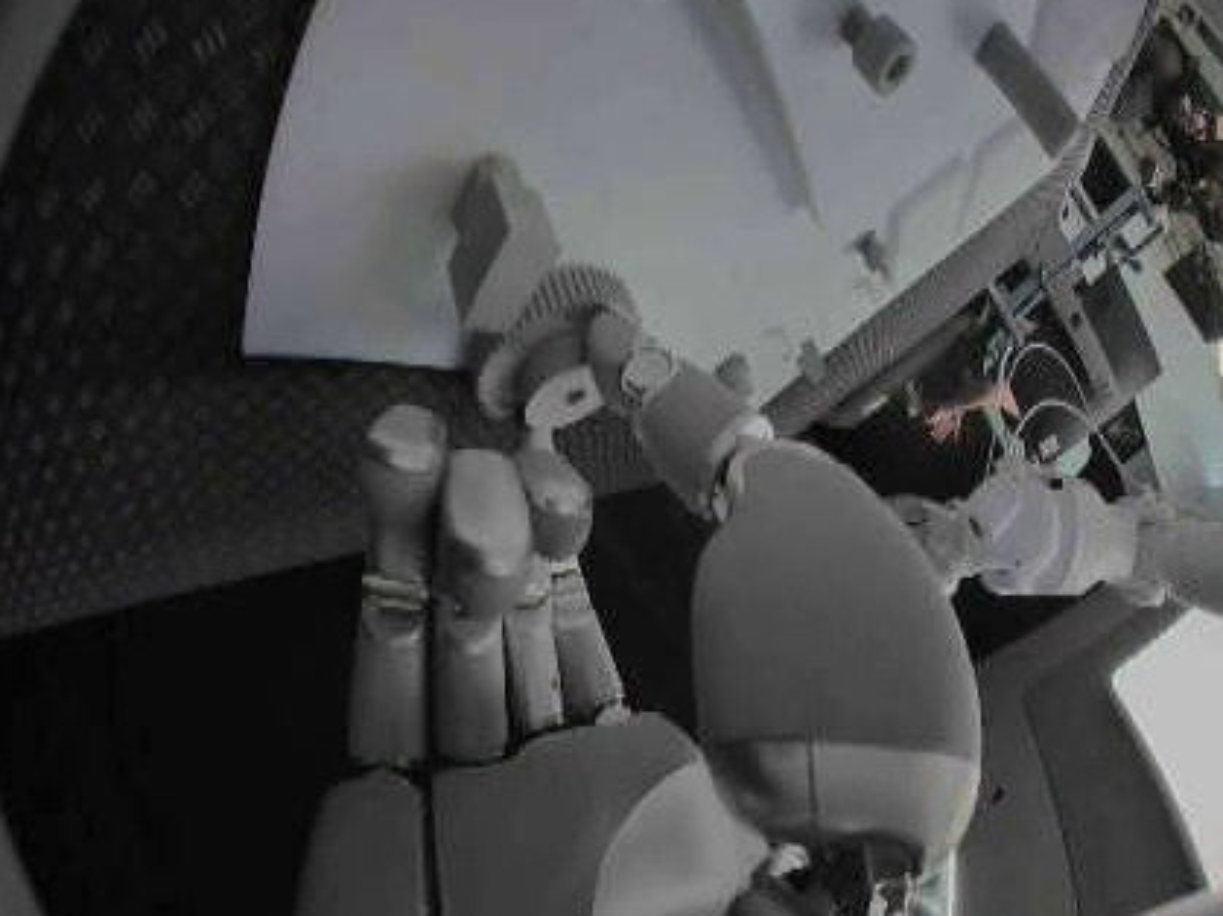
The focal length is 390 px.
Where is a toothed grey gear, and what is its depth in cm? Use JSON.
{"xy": [567, 301], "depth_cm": 11.2}
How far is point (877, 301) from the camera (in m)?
0.28
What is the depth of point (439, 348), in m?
0.11
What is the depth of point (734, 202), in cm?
11.9
